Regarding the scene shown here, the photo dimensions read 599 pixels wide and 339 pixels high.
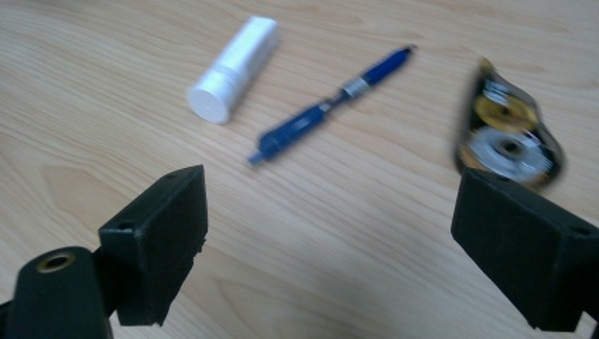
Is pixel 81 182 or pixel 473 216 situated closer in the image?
pixel 473 216

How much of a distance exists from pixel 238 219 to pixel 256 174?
0.028m

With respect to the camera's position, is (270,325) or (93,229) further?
(93,229)

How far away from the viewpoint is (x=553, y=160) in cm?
15.1

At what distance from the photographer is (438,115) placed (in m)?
0.190

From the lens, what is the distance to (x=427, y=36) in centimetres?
23.7

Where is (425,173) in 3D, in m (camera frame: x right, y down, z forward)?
(0.069, 0.002, 0.166)

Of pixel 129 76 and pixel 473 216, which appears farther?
pixel 129 76

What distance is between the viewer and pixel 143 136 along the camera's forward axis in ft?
0.614

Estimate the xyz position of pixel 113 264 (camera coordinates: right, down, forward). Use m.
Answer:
(-0.038, 0.020, 0.062)

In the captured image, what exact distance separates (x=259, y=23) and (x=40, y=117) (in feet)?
0.521

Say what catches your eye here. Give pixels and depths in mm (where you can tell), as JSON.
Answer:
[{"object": "blue pen", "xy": [332, 105], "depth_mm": 186}, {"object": "clear tape dispenser", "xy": [507, 133]}, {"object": "white tube", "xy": [233, 68], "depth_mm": 187}]

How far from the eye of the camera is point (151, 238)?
0.064 metres

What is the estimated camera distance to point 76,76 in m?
0.222

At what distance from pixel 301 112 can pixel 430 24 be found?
0.484 ft

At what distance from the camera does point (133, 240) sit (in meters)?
0.060

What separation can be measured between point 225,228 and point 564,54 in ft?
0.860

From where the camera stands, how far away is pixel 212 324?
12.7 centimetres
